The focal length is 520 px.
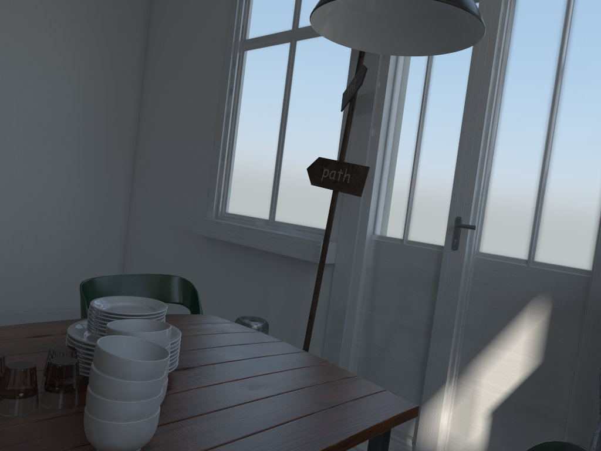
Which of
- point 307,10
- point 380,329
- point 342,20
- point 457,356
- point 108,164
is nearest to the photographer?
point 342,20

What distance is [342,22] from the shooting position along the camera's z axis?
7.08 ft

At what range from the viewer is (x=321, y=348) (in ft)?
11.0

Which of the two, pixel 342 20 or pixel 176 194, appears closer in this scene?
pixel 342 20

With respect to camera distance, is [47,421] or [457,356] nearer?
[47,421]

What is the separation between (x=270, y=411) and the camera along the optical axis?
4.24ft

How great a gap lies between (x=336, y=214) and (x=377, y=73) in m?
0.89

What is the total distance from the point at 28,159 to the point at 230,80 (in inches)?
78.6

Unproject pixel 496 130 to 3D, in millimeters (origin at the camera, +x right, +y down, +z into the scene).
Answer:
(997, -532, 2642)

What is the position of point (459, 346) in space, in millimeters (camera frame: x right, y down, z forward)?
(829, 581, 2706)

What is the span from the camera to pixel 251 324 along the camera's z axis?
9.93ft

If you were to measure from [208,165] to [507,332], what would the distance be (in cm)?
277

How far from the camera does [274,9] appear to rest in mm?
3932

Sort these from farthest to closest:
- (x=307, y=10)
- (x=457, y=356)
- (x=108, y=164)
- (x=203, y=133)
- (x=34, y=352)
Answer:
(x=108, y=164) → (x=203, y=133) → (x=307, y=10) → (x=457, y=356) → (x=34, y=352)

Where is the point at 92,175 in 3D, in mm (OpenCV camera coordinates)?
(-2020, -579, 5053)

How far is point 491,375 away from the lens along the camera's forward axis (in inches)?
102

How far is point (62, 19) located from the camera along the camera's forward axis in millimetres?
4684

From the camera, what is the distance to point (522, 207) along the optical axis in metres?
2.53

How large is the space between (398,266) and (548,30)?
4.62 feet

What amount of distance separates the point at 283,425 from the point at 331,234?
2153mm

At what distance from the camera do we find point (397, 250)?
3017mm

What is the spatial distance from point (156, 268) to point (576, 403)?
370cm

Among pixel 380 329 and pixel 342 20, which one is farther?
pixel 380 329
